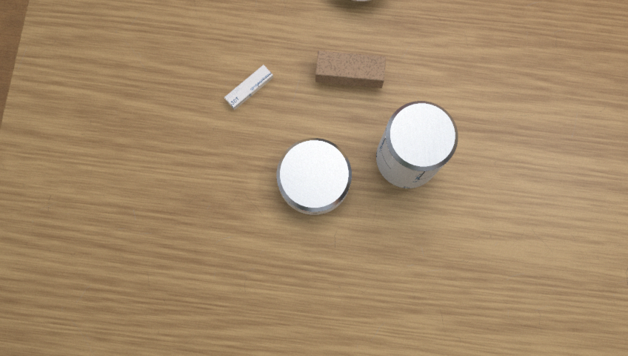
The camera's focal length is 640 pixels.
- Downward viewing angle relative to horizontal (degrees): 79°
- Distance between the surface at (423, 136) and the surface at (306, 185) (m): 0.146 meters
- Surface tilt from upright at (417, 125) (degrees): 90°
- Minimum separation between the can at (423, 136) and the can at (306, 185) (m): 0.033 meters
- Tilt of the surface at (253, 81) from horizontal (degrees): 0°
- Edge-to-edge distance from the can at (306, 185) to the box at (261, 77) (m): 0.084 meters
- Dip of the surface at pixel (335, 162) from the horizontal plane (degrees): 0°
